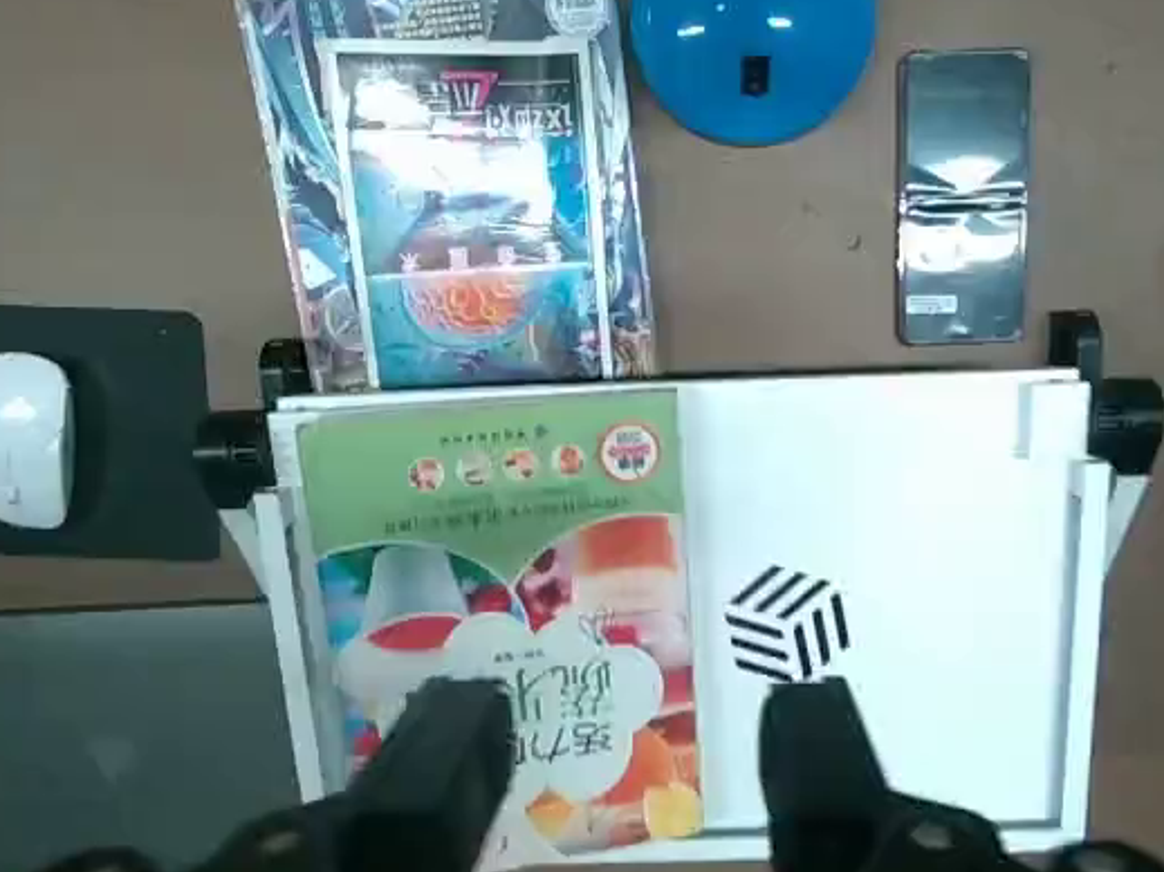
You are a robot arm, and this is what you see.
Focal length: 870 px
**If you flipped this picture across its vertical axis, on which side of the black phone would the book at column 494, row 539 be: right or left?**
right

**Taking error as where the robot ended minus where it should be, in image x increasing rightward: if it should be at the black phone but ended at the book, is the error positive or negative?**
negative

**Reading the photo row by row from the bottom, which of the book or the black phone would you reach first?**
the book

